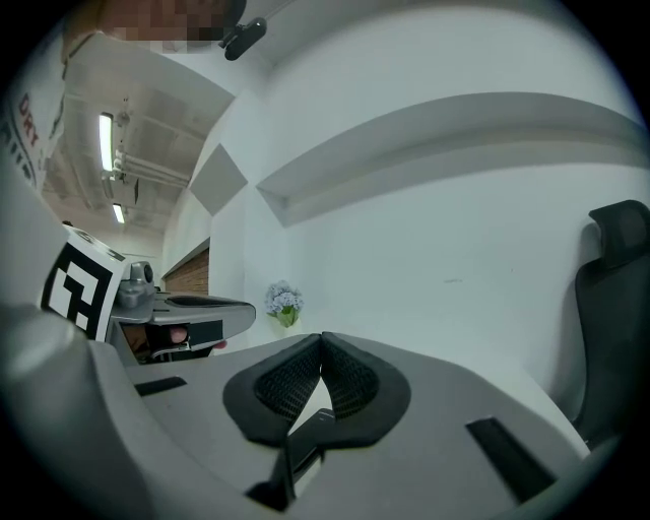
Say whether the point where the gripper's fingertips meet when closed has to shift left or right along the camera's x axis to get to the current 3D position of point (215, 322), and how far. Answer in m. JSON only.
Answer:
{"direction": "left", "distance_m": 0.095}

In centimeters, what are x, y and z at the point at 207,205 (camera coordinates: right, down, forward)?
(-63.7, -28.2, 69.6)

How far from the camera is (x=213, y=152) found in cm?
46.5

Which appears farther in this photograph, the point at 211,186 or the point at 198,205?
the point at 198,205

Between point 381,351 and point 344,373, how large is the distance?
2.4 cm

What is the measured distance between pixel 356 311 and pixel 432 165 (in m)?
0.504

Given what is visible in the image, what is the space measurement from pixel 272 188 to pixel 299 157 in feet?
0.660

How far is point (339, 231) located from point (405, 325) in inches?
14.05

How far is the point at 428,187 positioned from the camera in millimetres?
370

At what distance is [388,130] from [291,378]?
54.6 cm

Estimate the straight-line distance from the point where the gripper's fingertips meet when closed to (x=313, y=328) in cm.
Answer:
47.2

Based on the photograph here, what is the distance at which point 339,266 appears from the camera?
503 millimetres

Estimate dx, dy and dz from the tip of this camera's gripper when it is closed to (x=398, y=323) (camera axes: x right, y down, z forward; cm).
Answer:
(21.6, 13.4, 28.0)

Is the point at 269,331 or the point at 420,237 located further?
the point at 269,331

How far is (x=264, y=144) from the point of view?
22.44 inches

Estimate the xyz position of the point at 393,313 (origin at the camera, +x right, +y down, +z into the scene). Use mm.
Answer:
(196, 159, 397)

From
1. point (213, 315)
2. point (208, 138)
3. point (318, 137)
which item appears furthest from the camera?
point (208, 138)

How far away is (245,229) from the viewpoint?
0.503m

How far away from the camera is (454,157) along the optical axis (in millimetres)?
323

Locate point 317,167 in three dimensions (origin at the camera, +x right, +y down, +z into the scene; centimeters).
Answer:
(-2.5, -32.0, 49.8)

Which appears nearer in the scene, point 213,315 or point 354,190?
point 213,315

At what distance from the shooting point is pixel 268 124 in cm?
58.9

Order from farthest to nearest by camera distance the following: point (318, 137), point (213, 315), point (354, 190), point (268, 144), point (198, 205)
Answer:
point (198, 205), point (268, 144), point (354, 190), point (318, 137), point (213, 315)

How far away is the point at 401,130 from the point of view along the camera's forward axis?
0.338 m

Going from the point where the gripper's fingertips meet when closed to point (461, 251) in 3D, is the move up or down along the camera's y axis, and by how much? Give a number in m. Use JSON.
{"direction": "up", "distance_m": 0.068}

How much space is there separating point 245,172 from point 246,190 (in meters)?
0.077

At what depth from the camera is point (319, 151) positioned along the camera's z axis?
0.426m
